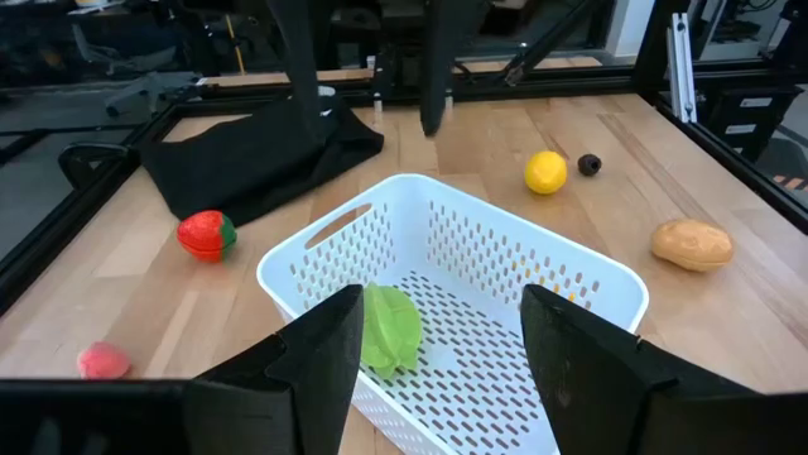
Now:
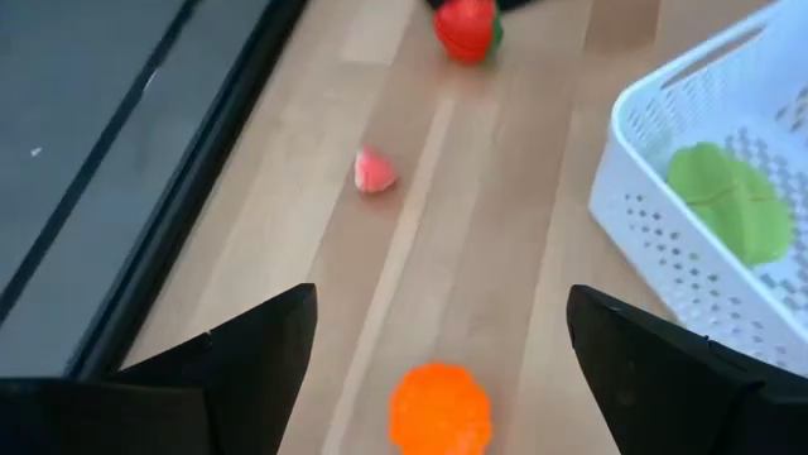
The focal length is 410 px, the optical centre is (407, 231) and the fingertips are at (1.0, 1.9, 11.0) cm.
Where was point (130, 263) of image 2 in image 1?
out of view
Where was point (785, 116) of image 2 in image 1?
[431, 257]
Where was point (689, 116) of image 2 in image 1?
[361, 267]
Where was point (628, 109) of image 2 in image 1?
[282, 264]
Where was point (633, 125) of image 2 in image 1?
[303, 278]
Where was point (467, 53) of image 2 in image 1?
[205, 253]
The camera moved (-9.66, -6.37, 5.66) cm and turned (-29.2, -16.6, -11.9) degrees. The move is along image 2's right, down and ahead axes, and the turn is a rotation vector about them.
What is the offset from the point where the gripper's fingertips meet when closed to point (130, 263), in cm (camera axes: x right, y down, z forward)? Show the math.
Match in image 1: out of view, so can't triangulate
Depth ≈ 26.5 cm
Right of the camera ≈ -18.1 cm
Down from the camera ≈ 2.1 cm
Offset = (right, down, depth) - fingertips = (-18.1, 2.1, 26.5) - (1.0, 1.9, 11.0) = (-19.1, 0.2, 15.5) cm
If I closed now, would that point be between the fingertips? no
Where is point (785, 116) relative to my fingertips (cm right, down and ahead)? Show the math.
Match in image 1: (431, 257)
Lens distortion: small
Corrected for the turn = (431, 257) rotated by (29.2, 16.6, 11.9) degrees = (585, 49)
Shift in x = 585 - 785 = -200 px
Pixels from centre = 585 - 407 = 178 px
Depth = (focal length * move right - pixels from centre * move ahead) / shift = (410 * (-9.66) - 178 * 5.66) / (-200) = (-3960.6 - 1007.48) / (-200) = -4968.08 / (-200) = 24.8 cm
Right of the camera ≈ 23.2 cm
Down from the camera ≈ -7.1 cm
Offset = (right, down, depth) - fingertips = (23.2, -7.1, 24.8) - (1.0, 1.9, 11.0) = (22.2, -9.0, 13.8) cm
If I closed now, would that point be between the fingertips? no
